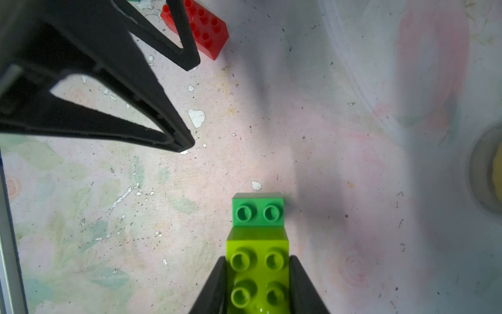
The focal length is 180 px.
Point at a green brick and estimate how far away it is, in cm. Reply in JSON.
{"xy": [257, 208], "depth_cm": 10.3}
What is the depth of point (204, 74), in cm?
20.6
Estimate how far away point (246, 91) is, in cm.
20.5
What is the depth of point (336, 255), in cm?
20.4
